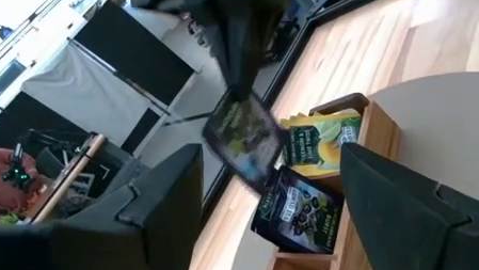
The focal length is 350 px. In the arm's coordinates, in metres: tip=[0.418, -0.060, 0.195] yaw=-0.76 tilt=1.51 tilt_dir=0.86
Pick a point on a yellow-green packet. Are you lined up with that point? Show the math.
Yellow-green packet: pixel (320, 140)
Spot straight below the gripper: below the picture
Error right in the picture ≈ -0.027 m
Error up in the picture ≈ 0.209 m
Picture right, in the arm's axes = (cos(yaw), sin(yaw)) = (cos(-0.76), sin(-0.76)) = (0.725, -0.689)
Picture up, in the arm's axes = (-sin(yaw), cos(yaw)) = (0.689, 0.725)
Move = error right × picture right + error up × picture up = -0.027 × (0.725, -0.689) + 0.209 × (0.689, 0.725) = (0.124, 0.170) m
Goal = tip + move = (0.418, -0.060) + (0.124, 0.170) = (0.542, 0.110) m
Length of the move = √(0.124² + 0.170²) = 0.210 m
Lined up (within 0.02 m)? 0.210 ≥ 0.02, so no
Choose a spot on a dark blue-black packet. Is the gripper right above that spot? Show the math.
Dark blue-black packet: pixel (302, 209)
Spot straight below the gripper: below the picture
Error right in the picture ≈ -0.070 m
Error up in the picture ≈ 0.147 m
Picture right, in the arm's axes = (cos(yaw), sin(yaw)) = (cos(-0.76), sin(-0.76)) = (0.725, -0.689)
Picture up, in the arm's axes = (-sin(yaw), cos(yaw)) = (0.689, 0.725)
Move = error right × picture right + error up × picture up = -0.070 × (0.725, -0.689) + 0.147 × (0.689, 0.725) = (0.051, 0.155) m
Goal = tip + move = (0.418, -0.060) + (0.051, 0.155) = (0.469, 0.095) m
Length of the move = √(0.051² + 0.155²) = 0.163 m
Lined up (within 0.02 m)? 0.163 ≥ 0.02, so no
